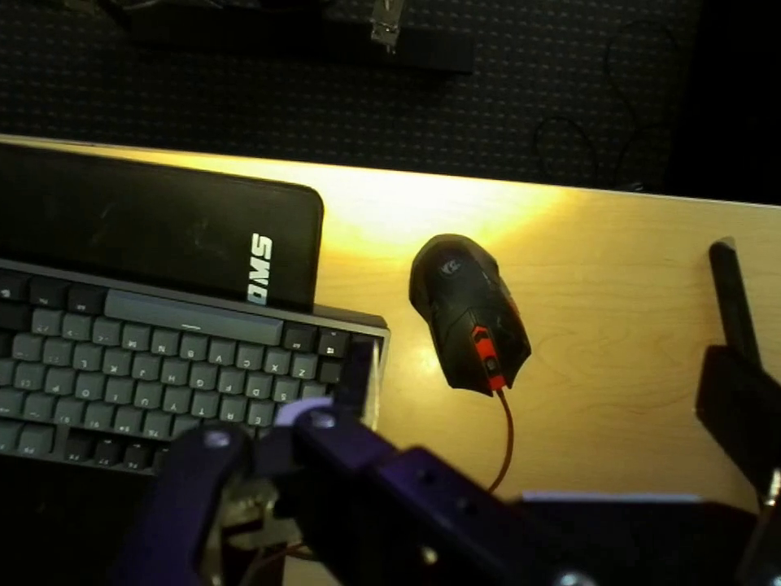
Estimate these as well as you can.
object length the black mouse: 12.2 cm.
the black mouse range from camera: 41.2 cm.
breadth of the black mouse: 6.2 cm.
